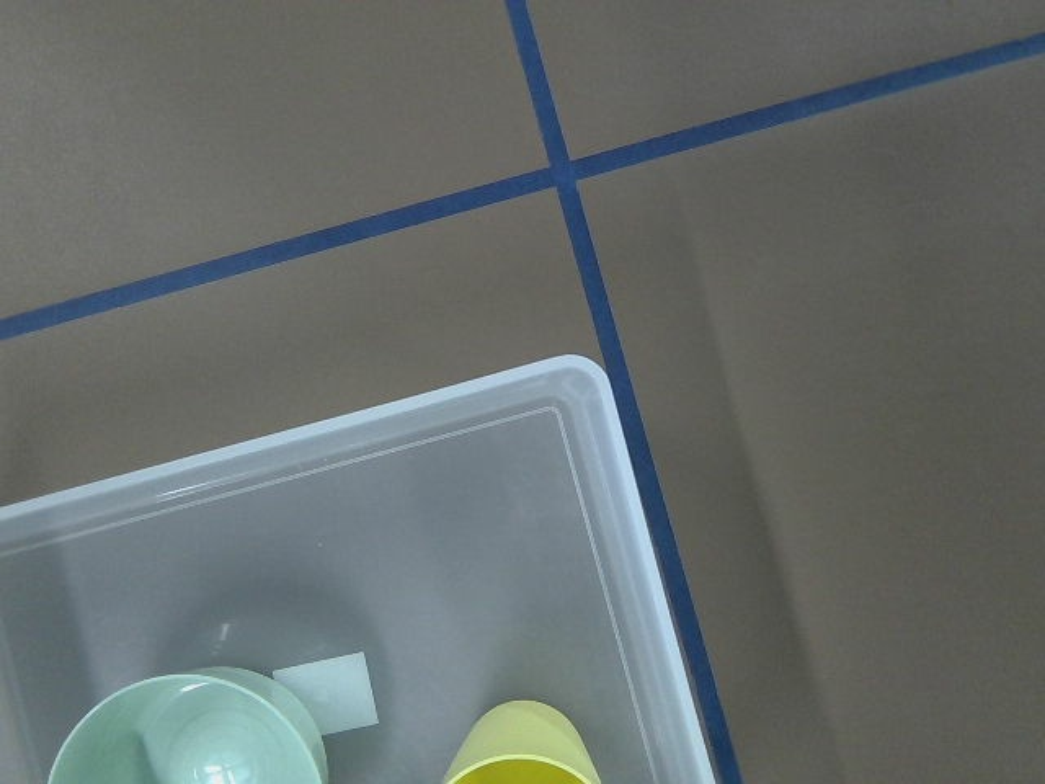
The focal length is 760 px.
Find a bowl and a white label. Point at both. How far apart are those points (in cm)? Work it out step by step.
Bowl: at (188, 743), depth: about 36.1 cm
White label: at (324, 691), depth: about 36.2 cm
Difference across the image: about 6.9 cm
Depth difference = 36.2 - 36.1 = 0.1 cm
Straight-line distance = sqrt(difference across the image^2 + depth difference^2) = sqrt(6.9^2 + 0.1^2) = 6.9 cm
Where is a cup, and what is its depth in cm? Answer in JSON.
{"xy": [523, 750], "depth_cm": 28.4}
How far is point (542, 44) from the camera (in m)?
0.370
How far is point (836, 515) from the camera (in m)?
0.365
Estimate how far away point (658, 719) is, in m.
0.357
